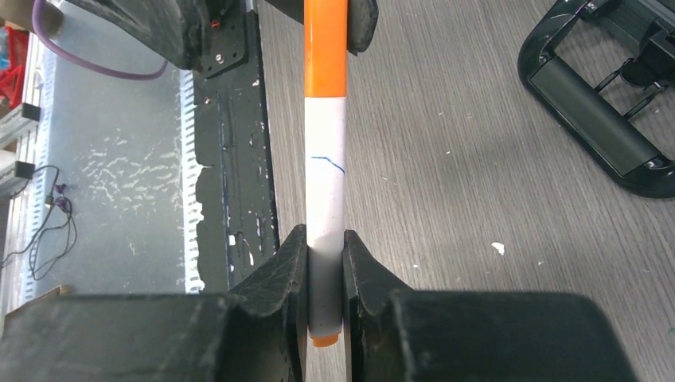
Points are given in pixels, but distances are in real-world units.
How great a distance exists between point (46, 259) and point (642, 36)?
0.741m

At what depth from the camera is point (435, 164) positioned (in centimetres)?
28.1

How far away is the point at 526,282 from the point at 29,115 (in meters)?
0.826

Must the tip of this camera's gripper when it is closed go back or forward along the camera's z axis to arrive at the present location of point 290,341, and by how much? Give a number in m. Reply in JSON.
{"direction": "back", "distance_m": 0.080}

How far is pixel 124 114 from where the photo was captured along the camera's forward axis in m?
0.505

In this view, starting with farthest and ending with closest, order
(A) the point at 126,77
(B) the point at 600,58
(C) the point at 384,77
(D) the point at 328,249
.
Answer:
1. (A) the point at 126,77
2. (C) the point at 384,77
3. (B) the point at 600,58
4. (D) the point at 328,249

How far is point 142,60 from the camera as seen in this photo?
511 mm

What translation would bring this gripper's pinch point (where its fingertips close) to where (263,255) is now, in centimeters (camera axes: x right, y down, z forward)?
(-6.7, 4.2, 19.6)

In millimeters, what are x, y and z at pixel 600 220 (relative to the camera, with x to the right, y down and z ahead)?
(175, 17, 223)

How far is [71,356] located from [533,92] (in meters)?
0.284

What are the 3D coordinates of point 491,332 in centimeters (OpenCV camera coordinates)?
(1.5, 1.3, 3.2)

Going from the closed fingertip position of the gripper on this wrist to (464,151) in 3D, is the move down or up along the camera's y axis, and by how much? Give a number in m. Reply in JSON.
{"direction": "up", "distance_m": 0.053}

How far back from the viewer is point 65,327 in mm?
32

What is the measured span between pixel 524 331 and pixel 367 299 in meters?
0.044

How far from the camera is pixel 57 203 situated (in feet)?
1.784

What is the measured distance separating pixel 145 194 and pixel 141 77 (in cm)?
18.1

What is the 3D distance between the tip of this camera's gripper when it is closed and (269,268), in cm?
5.4

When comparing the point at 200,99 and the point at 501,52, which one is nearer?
the point at 501,52

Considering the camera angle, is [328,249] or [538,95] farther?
[538,95]

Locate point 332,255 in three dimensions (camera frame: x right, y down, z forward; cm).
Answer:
(0.0, 2.0, 11.6)

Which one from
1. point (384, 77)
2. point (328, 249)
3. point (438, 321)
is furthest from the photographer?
point (384, 77)

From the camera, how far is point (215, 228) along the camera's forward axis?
14.87 inches

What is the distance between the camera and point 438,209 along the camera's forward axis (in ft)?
0.898

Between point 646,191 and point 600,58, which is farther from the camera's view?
point 600,58

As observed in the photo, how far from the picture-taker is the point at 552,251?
0.233 meters

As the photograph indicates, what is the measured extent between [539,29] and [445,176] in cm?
11.9

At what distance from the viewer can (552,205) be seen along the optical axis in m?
0.237
